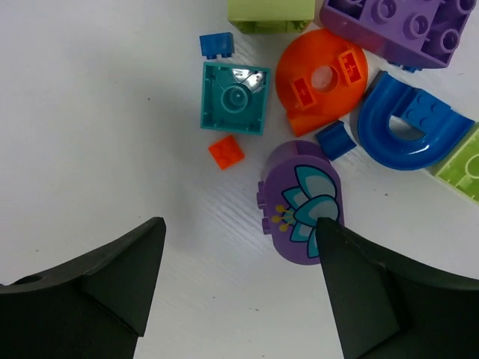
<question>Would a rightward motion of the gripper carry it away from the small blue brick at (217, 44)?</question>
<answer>yes</answer>
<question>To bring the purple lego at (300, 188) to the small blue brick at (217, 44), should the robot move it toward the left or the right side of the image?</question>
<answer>left</answer>
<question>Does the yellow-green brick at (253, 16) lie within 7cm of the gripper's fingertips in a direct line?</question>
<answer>no</answer>
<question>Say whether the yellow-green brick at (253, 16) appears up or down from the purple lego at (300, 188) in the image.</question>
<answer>up</answer>
